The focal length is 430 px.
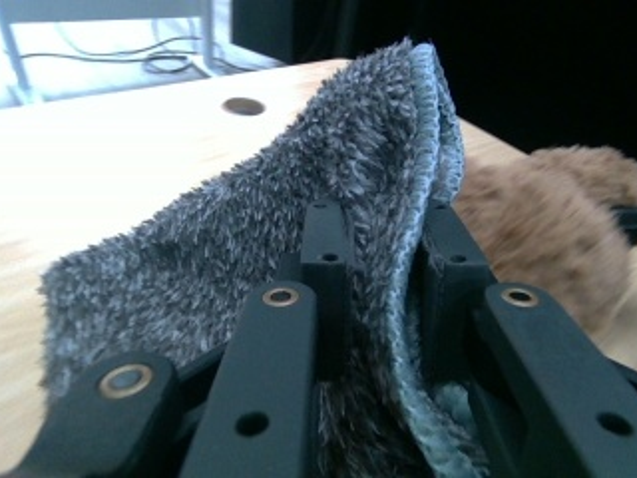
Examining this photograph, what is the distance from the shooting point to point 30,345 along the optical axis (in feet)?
0.847

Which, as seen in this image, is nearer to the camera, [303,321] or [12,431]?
[303,321]

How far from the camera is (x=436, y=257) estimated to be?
0.274 ft

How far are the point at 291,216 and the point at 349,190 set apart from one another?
2.5 cm

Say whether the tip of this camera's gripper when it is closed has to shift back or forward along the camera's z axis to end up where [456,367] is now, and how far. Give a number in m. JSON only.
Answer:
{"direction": "back", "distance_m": 0.023}

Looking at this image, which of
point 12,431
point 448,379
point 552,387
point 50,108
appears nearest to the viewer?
point 552,387

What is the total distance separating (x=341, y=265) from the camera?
8.3 cm

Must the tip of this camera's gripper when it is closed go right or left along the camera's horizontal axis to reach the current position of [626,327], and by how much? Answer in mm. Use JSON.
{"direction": "right", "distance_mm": 233}

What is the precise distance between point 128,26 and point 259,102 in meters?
2.086

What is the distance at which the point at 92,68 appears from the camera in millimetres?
1922

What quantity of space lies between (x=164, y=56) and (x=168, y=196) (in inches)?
80.41

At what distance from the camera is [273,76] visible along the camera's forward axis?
59.7 centimetres

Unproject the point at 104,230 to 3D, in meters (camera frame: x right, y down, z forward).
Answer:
(-0.160, -0.007, 0.335)

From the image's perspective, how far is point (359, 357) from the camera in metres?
0.092

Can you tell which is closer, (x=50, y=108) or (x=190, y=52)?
(x=50, y=108)

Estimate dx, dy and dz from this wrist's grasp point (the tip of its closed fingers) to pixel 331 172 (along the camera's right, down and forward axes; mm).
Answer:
(-9, -13, 8)

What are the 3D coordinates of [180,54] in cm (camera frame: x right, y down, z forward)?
(-67.6, -90.6, 216.9)

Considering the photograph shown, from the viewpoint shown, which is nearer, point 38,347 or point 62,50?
point 38,347

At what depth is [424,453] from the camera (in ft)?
0.254

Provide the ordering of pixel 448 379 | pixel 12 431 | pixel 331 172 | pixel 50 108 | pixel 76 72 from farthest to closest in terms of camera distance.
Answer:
pixel 76 72 > pixel 50 108 > pixel 12 431 > pixel 331 172 > pixel 448 379

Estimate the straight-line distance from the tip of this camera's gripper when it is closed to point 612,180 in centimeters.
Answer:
21.9

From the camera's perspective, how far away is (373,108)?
0.106 metres

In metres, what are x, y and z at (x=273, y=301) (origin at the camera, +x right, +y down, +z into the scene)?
(-0.008, 0.011, 0.076)

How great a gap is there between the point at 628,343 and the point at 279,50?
6.420 ft

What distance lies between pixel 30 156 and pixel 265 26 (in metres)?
1.809

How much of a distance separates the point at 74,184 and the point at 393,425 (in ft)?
1.206

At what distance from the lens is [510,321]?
0.217 feet
